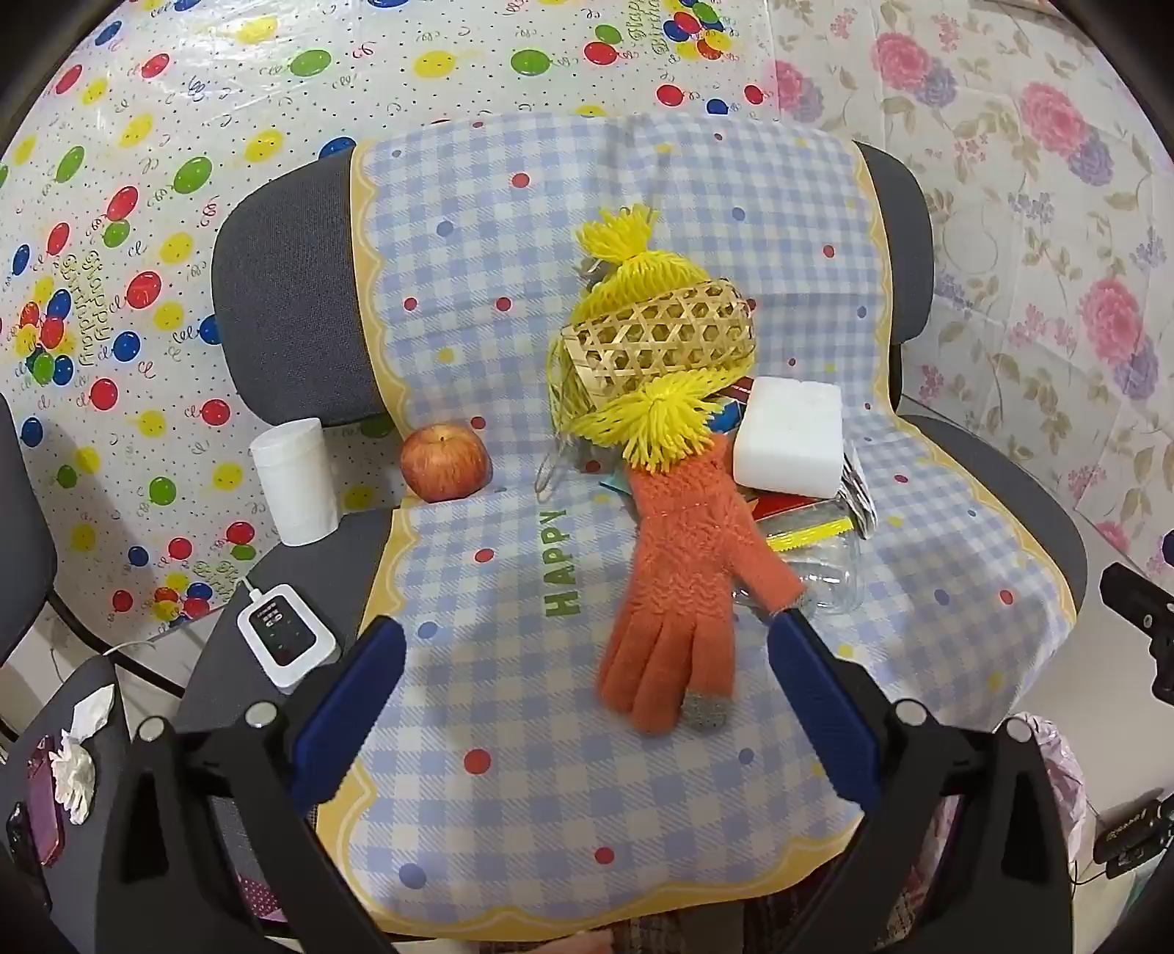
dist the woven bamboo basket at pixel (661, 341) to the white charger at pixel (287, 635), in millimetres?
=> 342
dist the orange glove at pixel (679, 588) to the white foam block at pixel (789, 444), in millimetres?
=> 109
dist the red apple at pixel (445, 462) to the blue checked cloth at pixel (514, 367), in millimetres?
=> 106
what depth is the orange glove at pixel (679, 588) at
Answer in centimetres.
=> 25.5
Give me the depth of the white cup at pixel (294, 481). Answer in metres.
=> 0.346
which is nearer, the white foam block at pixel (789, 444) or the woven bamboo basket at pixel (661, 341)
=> white foam block
